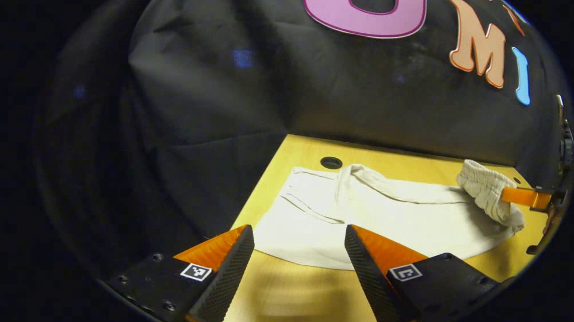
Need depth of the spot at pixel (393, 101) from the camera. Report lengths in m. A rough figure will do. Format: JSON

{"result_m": 0.38}

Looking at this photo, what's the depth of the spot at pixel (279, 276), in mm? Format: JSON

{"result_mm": 199}

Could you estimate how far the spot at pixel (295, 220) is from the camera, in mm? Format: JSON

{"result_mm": 289}

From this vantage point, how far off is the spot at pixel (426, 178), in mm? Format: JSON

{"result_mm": 376}

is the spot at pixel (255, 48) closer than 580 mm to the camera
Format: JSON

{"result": true}

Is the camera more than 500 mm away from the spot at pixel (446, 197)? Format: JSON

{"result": false}

